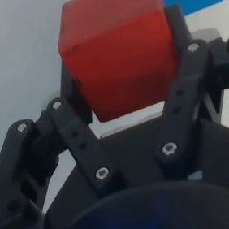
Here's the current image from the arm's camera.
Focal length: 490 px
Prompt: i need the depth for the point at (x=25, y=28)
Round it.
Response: 0.42m

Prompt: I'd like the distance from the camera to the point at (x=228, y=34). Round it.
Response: 0.42m

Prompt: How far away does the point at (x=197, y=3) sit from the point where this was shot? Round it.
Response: 0.35m

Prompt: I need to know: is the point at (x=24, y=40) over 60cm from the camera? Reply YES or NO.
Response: NO

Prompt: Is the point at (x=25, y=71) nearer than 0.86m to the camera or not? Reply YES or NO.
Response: YES

